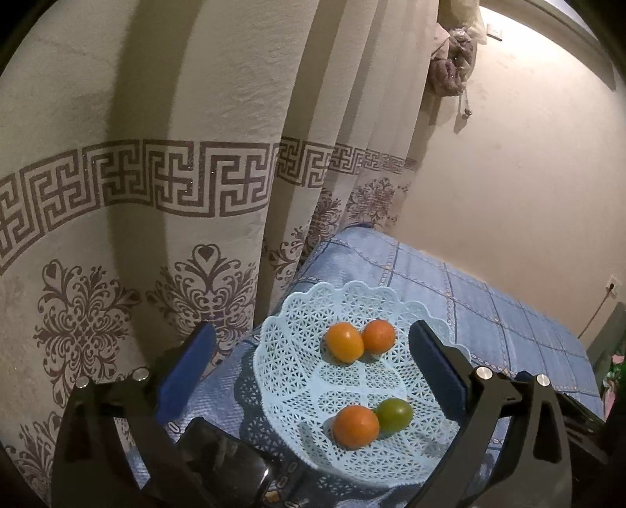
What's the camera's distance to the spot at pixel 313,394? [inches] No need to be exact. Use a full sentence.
Measured from the camera, the spot at pixel 313,394 is 8in away.
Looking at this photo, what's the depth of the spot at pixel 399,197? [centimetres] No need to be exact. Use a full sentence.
From where the picture was taken, the spot at pixel 399,197 is about 105cm away.
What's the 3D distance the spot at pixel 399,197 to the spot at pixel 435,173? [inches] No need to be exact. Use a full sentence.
Taking depth into account, the spot at pixel 399,197 and the spot at pixel 435,173 are 9in apart.
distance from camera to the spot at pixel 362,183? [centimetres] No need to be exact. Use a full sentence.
The z-distance from the camera to the spot at pixel 362,183 is 58cm.
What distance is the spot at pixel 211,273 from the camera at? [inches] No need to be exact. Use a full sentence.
The spot at pixel 211,273 has a depth from the camera of 7in.
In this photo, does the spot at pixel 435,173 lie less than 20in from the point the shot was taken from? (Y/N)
N
